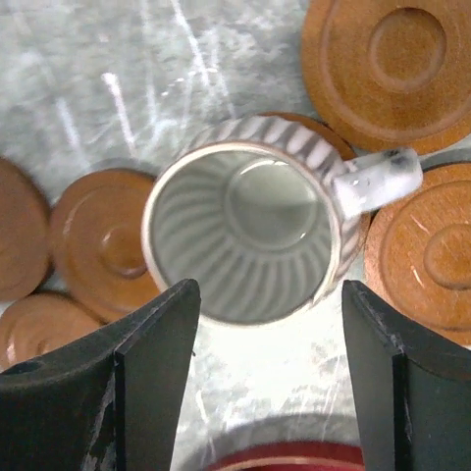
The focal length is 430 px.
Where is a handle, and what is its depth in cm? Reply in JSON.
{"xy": [384, 177], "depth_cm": 17.3}
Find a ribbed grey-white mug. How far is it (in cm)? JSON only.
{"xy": [259, 200], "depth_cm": 25.5}
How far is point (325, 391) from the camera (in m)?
0.29
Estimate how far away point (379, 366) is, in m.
0.09
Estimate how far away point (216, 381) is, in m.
0.31
